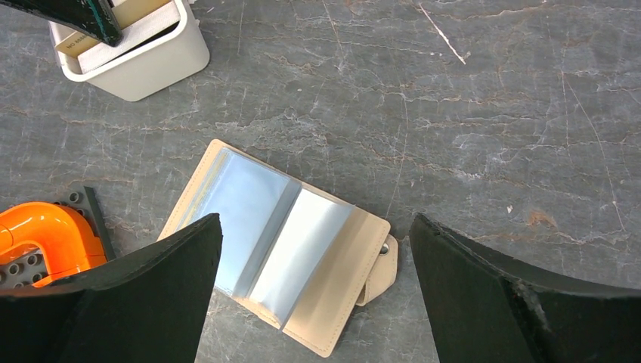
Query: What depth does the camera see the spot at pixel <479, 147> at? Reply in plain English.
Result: Judging by eye, the spot at pixel <479, 147> is 9.9 inches from the camera.
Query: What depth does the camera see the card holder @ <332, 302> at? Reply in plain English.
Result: Judging by eye, the card holder @ <332, 302> is 9.1 inches from the camera.
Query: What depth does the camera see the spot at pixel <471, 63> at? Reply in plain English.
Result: Judging by eye, the spot at pixel <471, 63> is 10.5 inches from the camera.
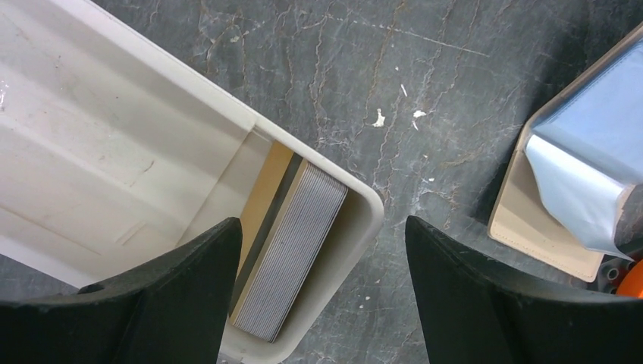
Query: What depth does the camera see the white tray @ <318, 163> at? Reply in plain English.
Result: Judging by eye, the white tray @ <318, 163> is 5.3 inches from the camera.
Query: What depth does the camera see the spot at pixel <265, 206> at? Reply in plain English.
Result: Judging by eye, the spot at pixel <265, 206> is 6.3 inches from the camera.
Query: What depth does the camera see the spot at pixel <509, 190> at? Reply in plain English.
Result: Judging by eye, the spot at pixel <509, 190> is 8.5 inches from the camera.
